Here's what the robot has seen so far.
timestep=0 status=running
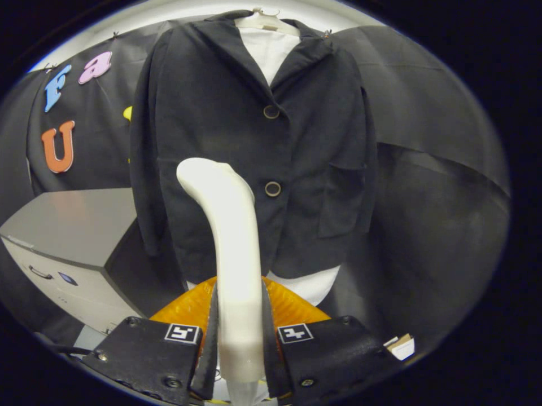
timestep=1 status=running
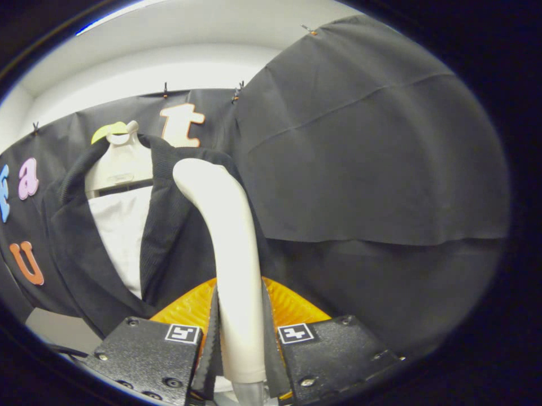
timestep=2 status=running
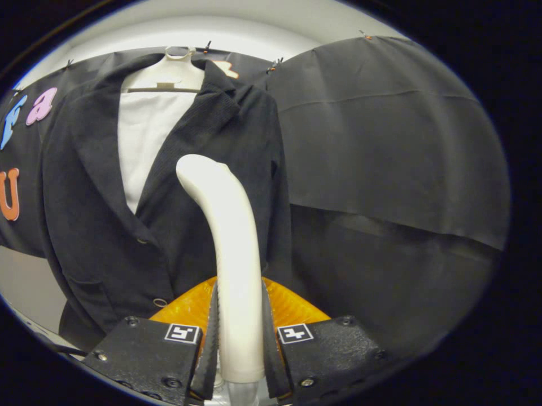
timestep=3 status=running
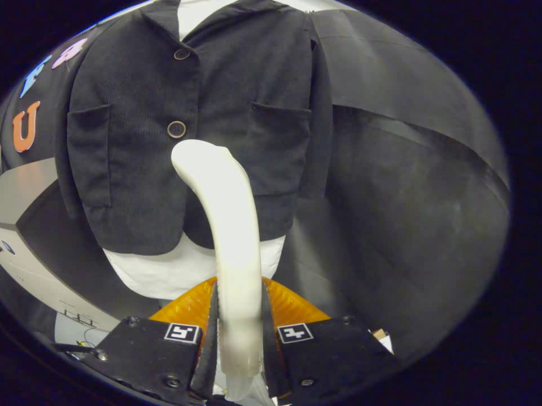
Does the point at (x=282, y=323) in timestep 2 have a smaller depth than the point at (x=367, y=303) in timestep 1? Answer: Yes
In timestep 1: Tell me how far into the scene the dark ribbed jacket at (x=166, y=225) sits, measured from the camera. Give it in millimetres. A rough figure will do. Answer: 220 mm
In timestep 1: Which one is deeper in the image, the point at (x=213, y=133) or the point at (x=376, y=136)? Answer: The point at (x=213, y=133)
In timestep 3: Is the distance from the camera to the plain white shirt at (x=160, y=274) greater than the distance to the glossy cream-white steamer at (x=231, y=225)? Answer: Yes
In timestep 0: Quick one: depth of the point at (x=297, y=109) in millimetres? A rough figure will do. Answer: 231 mm
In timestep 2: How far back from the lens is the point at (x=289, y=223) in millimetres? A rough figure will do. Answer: 326 mm
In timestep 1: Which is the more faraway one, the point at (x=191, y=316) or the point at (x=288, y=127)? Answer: The point at (x=288, y=127)
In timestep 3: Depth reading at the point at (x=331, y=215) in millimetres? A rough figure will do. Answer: 650 mm
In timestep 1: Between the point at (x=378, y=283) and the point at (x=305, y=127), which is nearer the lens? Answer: The point at (x=378, y=283)
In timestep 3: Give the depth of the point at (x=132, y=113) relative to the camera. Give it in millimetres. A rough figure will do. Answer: 133 mm
